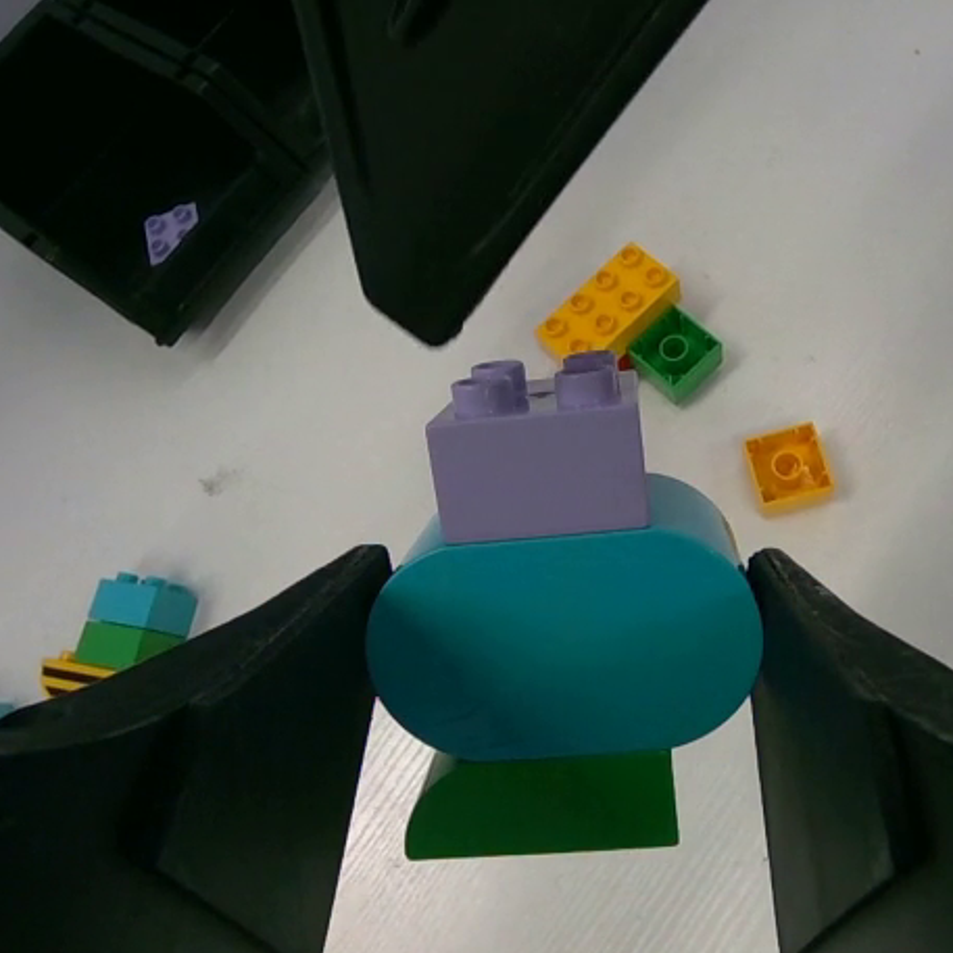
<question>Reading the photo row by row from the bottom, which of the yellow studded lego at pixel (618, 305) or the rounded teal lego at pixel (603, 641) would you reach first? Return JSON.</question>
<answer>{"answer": "the rounded teal lego"}</answer>
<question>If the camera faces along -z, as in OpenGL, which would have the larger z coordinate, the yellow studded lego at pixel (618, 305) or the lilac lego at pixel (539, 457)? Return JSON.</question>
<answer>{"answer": "the lilac lego"}</answer>
